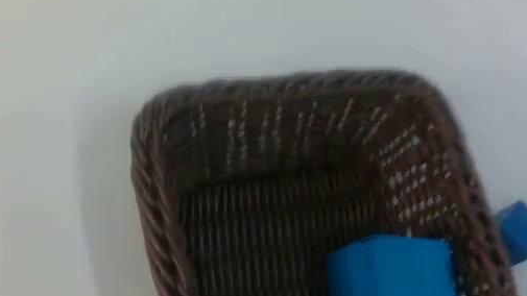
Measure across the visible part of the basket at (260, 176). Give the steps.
True size ≈ 19.3 cm
Edges: (156, 286), (505, 255)
Apparent size = √((505 − 156)² + (286 − 255)²) = 350 px
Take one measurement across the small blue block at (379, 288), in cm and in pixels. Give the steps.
True size ≈ 6.8 cm
Edges: (329, 294), (454, 280)
Apparent size = √((454 − 329)² + (294 − 280)²) = 126 px
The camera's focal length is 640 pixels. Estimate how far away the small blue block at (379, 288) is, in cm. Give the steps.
Depth = focal length × true size ÷ apparent size = 640 × 6.8 ÷ 126 = 34.5 cm
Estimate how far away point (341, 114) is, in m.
0.384
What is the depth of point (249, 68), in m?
0.439
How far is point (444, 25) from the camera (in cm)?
48.9
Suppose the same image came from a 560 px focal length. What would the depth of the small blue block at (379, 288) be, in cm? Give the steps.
Depth = focal length × true size ÷ apparent size = 560 × 6.8 ÷ 126 = 30.2 cm
